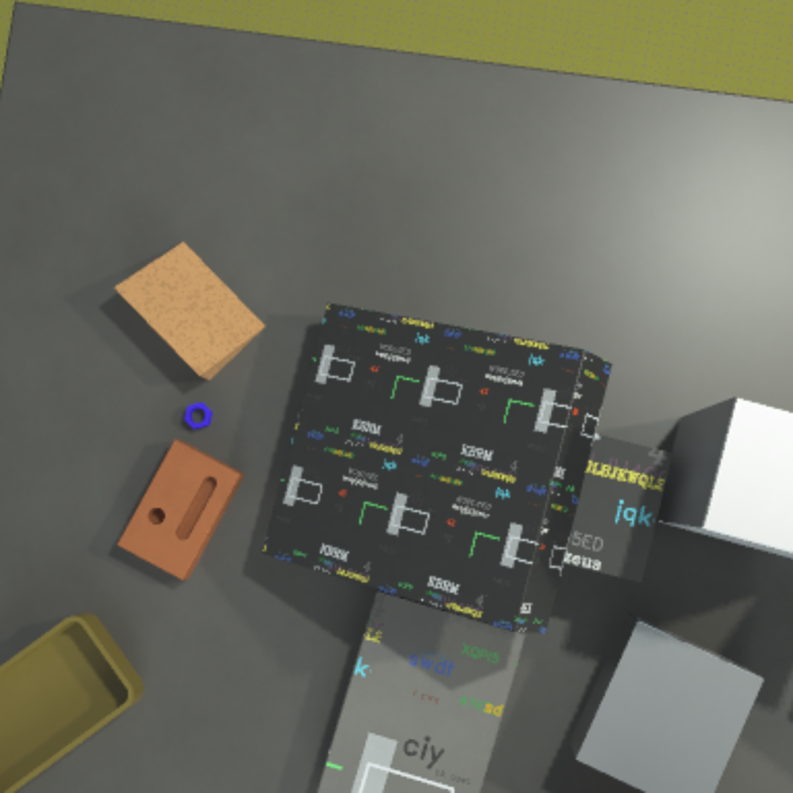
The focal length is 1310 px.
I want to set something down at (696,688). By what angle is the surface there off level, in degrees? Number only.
0
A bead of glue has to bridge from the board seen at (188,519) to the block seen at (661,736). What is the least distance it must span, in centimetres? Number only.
22.0
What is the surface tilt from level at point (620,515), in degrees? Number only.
0
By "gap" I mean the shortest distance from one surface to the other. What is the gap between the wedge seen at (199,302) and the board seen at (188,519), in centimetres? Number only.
3.6
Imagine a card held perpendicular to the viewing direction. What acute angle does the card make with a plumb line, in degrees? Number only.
84
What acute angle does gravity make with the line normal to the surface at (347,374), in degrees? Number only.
28
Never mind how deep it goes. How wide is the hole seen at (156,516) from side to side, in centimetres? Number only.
0.9
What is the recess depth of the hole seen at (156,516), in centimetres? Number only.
1.0
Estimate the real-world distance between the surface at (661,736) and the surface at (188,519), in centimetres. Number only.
27.3
